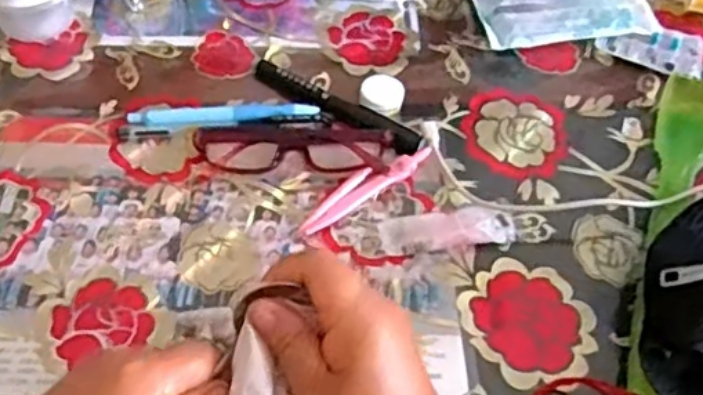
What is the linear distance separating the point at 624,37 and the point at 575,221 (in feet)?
0.606

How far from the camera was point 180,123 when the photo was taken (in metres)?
0.531

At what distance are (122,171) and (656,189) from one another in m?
0.355

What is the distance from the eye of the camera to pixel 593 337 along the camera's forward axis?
1.520 feet

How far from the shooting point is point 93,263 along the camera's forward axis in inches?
18.42

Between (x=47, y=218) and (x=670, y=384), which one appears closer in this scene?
(x=670, y=384)

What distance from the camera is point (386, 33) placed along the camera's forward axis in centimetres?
60.4

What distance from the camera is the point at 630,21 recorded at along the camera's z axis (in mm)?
613

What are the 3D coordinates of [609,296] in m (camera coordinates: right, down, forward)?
(0.155, 0.058, 0.483)

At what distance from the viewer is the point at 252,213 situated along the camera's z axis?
0.499 m

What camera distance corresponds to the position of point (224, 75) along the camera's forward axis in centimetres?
57.1

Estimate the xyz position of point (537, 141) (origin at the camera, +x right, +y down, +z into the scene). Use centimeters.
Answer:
(12.9, -4.0, 54.8)

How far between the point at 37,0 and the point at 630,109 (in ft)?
1.442

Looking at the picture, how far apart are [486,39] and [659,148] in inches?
5.84

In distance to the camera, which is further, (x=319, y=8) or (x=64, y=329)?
(x=319, y=8)

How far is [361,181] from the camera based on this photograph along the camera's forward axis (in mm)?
513

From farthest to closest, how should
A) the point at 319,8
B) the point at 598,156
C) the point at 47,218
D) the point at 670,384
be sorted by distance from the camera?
the point at 319,8 > the point at 598,156 > the point at 47,218 > the point at 670,384

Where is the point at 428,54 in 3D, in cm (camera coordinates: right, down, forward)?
(5.8, -11.0, 59.0)

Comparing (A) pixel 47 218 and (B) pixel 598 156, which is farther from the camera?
(B) pixel 598 156

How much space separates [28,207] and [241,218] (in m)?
0.137

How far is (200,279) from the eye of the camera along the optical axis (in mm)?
467

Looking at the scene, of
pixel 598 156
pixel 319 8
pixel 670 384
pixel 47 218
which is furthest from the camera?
pixel 319 8

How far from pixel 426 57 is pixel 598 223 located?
7.01 inches
